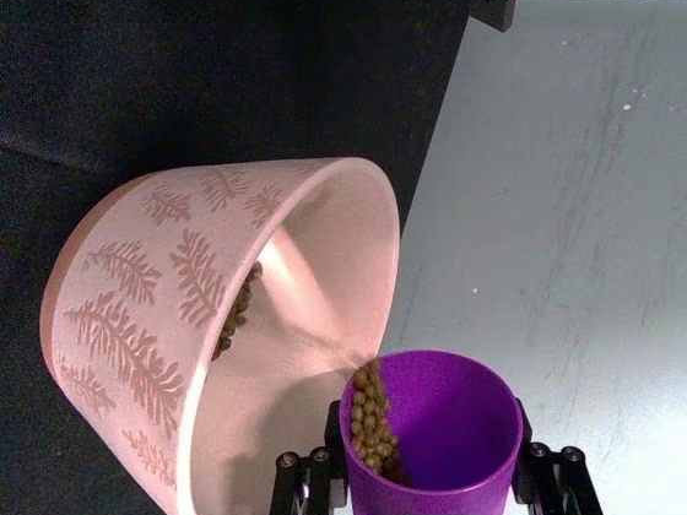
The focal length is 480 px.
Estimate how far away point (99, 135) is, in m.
0.157
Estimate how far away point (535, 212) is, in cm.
72.2
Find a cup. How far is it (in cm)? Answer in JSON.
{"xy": [454, 417], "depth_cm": 16.6}
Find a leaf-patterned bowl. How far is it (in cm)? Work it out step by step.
Location: (151, 270)
Edges: (121, 462), (303, 161)
Apparent size = √((303 - 121)² + (462 - 161)²) = 352 px
Real size ≈ 10.0 cm
Depth = focal length · real size / apparent size = 480 · 10.0 / 352 = 13.6 cm
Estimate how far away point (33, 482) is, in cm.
17.1
